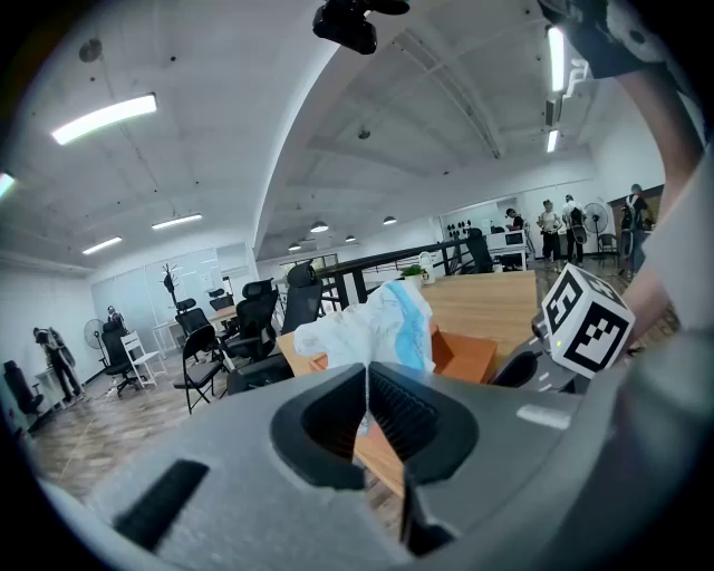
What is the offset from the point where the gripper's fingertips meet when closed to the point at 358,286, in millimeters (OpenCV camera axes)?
(-38, -26, 1060)

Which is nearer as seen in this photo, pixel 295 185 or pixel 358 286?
pixel 358 286

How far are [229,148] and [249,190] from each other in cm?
171.5

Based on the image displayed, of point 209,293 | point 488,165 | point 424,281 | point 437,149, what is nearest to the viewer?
point 424,281

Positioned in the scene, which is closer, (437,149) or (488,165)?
(437,149)

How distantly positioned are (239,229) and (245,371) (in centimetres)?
523.3

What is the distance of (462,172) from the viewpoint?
480.7 cm

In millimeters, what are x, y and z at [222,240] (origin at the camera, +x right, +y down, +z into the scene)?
(-3996, -1194, 3914)

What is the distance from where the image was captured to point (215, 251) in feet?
12.656

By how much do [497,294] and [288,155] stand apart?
1936 millimetres

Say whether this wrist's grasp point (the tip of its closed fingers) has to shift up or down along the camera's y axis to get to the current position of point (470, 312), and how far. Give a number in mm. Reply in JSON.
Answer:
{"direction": "down", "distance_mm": 53}

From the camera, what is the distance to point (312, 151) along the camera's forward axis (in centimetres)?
300.0

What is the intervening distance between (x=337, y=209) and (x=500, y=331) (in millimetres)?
6490

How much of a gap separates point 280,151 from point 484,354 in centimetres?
191.5

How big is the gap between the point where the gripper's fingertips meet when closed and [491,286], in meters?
0.876

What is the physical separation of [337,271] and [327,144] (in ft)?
11.255

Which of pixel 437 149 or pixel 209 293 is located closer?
pixel 209 293

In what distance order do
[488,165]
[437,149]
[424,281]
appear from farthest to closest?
1. [488,165]
2. [437,149]
3. [424,281]

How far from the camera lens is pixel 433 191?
211.93 inches

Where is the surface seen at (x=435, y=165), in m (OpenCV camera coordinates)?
(2.285, -3.680, 4.451)

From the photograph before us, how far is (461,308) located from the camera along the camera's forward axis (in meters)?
0.576

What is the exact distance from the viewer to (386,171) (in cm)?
445.6

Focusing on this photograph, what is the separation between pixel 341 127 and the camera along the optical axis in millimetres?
2533

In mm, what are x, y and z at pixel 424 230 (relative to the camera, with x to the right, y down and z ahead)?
(2163, -1831, 5606)

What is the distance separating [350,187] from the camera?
5.047 meters

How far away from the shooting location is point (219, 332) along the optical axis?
4.536 feet

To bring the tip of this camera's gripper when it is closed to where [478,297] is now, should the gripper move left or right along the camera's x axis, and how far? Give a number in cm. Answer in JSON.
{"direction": "right", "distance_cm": 48.1}
